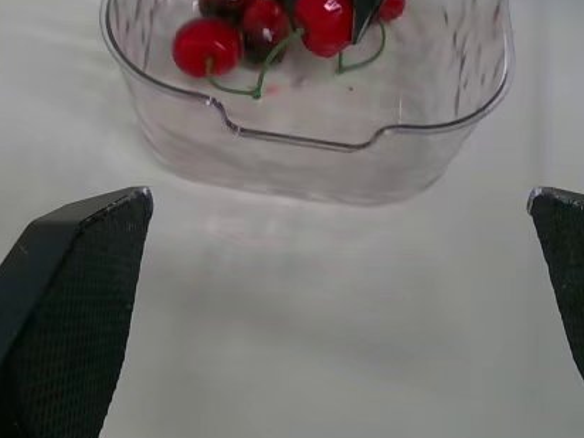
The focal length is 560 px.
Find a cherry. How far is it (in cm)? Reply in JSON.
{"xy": [206, 43], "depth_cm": 25.2}
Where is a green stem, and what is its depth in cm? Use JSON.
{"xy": [356, 65], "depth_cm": 29.1}
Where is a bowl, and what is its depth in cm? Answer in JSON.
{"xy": [438, 57], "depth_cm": 29.9}
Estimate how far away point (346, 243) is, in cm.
24.3
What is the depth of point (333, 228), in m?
0.25
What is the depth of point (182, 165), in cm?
25.2
